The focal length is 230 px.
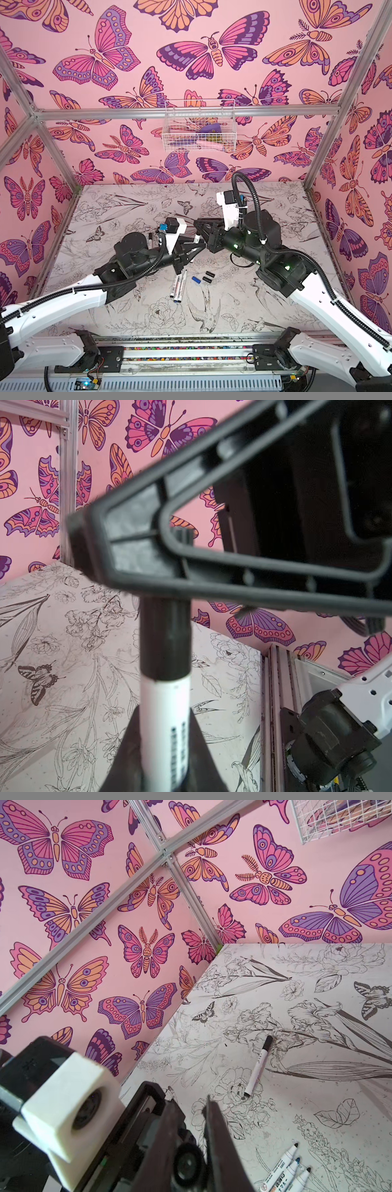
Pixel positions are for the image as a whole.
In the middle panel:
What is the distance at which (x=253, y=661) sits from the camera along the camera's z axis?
619 mm

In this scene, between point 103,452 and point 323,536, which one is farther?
point 103,452

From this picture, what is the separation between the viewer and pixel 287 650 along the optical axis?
2.299ft

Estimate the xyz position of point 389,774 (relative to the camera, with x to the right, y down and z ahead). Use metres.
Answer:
(0.341, 0.299, 0.477)

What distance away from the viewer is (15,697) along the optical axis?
13.61 inches

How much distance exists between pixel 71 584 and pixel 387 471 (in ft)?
2.336

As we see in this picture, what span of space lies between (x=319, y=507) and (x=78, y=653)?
503 mm

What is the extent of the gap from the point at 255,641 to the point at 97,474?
2.143 ft

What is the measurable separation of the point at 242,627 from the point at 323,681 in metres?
0.230

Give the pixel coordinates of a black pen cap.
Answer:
(166, 636)

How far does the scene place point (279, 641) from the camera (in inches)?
27.38

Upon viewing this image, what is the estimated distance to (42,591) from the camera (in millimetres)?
572

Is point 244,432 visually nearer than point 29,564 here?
Yes

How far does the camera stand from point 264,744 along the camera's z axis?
44.3 centimetres

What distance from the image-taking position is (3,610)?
0.477m

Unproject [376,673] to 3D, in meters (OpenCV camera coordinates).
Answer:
(0.238, 0.097, 0.350)

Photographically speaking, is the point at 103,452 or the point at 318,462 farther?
the point at 103,452

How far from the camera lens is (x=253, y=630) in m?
0.698
